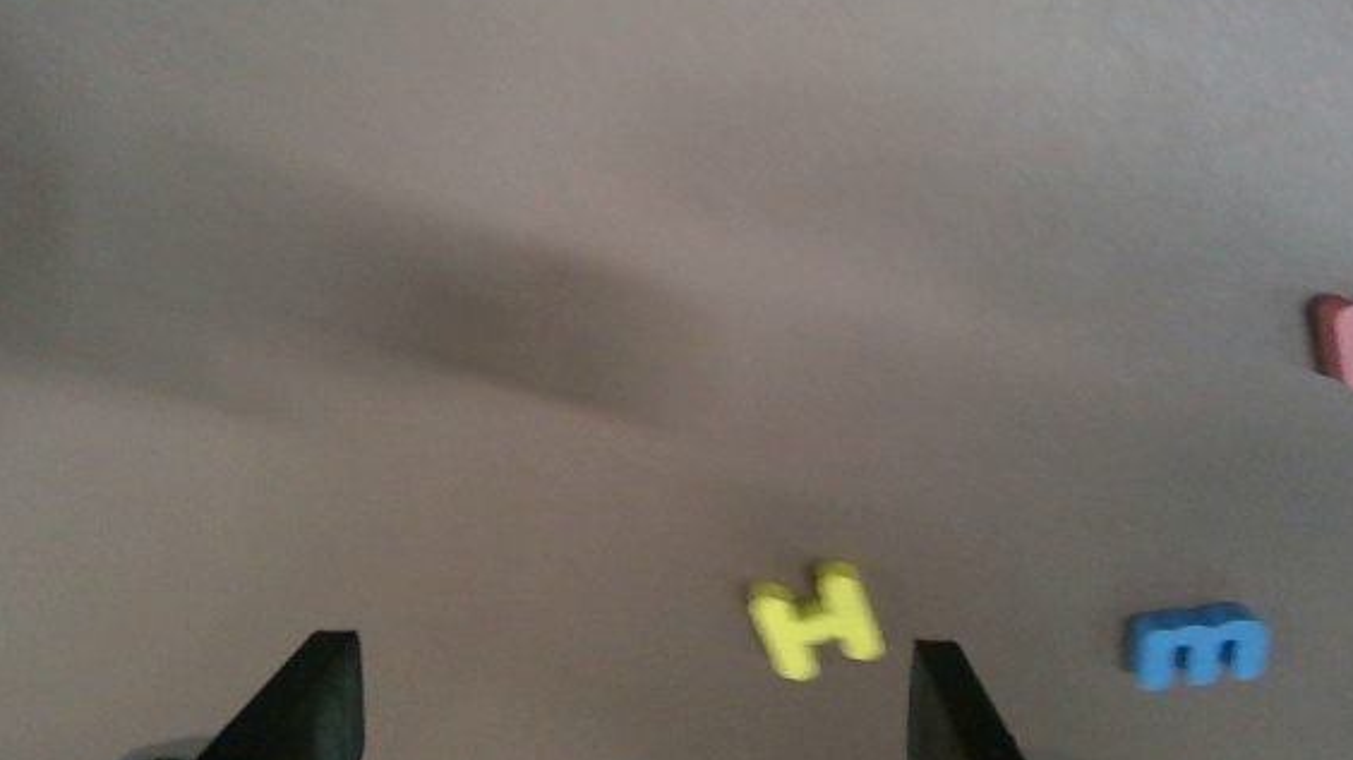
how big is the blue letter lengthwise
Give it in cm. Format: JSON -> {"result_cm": 4.0}
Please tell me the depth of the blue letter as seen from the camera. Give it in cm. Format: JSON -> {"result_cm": 27.1}
